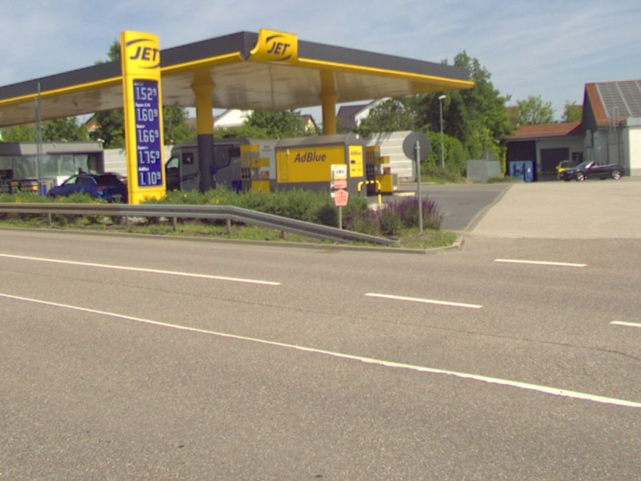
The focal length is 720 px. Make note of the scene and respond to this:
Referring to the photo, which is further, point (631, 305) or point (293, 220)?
point (293, 220)

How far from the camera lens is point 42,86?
30706mm

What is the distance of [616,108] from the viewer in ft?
195

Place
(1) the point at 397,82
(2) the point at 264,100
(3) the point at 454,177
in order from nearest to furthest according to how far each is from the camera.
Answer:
(1) the point at 397,82
(2) the point at 264,100
(3) the point at 454,177

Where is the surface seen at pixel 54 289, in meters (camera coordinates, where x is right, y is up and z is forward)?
(-3.75, -0.67, 10.04)

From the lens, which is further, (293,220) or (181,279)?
(293,220)

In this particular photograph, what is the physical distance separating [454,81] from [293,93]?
7.70 m

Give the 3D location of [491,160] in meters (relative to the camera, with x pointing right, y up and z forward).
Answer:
(15.76, 7.29, 67.36)

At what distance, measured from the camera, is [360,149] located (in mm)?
25583

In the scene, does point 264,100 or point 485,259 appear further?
point 264,100

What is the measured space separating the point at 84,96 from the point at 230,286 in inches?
908

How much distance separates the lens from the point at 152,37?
22924 mm

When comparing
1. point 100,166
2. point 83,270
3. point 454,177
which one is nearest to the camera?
point 83,270

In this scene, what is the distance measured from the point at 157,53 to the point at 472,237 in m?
12.7

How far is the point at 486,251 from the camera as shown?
13.6 metres

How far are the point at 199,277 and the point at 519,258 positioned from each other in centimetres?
541

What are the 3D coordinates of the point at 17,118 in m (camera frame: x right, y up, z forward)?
(-16.82, 6.51, 38.73)

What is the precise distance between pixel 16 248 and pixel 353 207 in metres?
8.13

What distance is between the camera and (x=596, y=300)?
8.40 meters

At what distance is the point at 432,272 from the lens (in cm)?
1091

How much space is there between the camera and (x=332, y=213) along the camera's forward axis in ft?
52.9

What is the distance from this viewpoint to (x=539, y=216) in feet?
68.3

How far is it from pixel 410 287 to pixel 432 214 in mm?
7225
